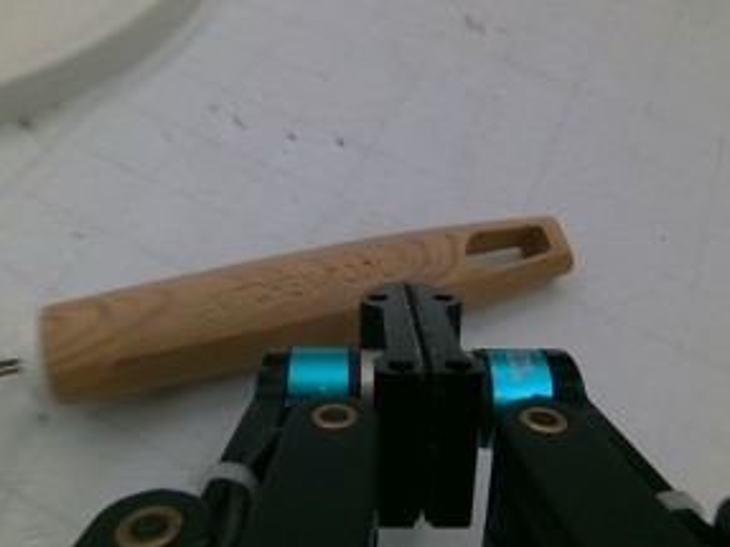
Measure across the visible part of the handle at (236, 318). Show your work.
Real span ≈ 11.8 cm
Edge pixels: (41, 360), (568, 247)
Span in the image = √((568 - 41)² + (360 - 247)²) = 539 px
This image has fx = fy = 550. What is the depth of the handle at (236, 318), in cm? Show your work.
Depth = focal length × real span / span in the image = 550 × 11.8 / 539 = 12.0 cm
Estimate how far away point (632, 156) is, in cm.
16.9
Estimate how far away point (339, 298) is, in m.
0.117
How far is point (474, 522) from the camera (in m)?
0.108
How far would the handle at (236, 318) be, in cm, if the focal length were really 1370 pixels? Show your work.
Depth = focal length × real span / span in the image = 1370 × 11.8 / 539 = 30.0 cm
